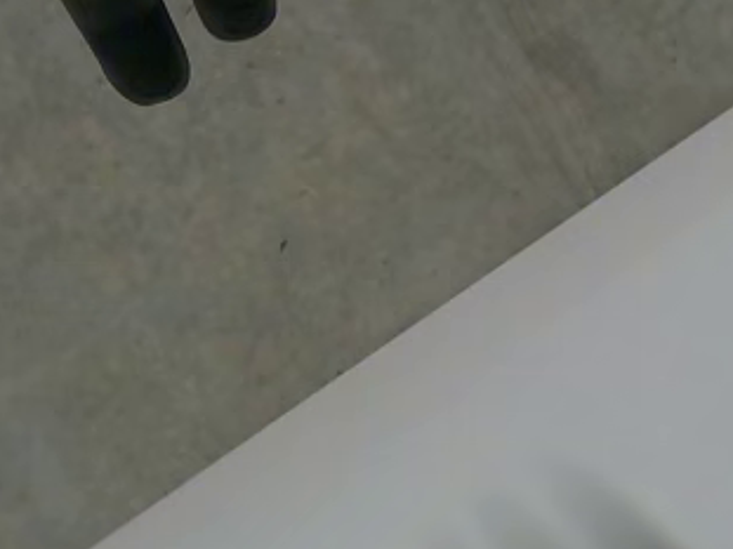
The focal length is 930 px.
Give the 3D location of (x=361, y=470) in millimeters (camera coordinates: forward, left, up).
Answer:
(484, 2, -102)

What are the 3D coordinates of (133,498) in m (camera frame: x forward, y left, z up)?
(0.667, 0.159, -0.156)

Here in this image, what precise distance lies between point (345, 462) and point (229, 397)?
18.3 cm

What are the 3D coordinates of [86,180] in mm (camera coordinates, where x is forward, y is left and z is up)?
(636, 179, 60)

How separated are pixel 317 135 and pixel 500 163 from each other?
0.437 feet

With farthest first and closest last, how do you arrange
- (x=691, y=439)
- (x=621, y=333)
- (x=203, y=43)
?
(x=203, y=43) → (x=621, y=333) → (x=691, y=439)

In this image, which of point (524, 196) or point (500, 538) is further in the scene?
point (524, 196)

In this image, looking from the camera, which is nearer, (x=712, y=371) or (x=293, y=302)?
(x=712, y=371)

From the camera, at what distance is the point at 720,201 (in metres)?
0.507

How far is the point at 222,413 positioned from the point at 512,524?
36.1 cm

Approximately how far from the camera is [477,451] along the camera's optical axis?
0.416 m

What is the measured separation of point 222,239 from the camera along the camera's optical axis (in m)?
0.653

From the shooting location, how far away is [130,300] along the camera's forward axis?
0.650 meters

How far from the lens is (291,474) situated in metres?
0.546

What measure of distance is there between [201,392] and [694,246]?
0.358 m

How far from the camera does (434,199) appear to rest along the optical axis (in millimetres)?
670

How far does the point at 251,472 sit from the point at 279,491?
68mm

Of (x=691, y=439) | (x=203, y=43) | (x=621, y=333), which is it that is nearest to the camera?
(x=691, y=439)

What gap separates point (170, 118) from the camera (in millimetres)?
638

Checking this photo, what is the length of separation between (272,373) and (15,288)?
0.174m

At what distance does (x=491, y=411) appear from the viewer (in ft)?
1.459

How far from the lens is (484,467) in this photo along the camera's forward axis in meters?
0.398

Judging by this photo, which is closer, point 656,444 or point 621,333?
point 656,444
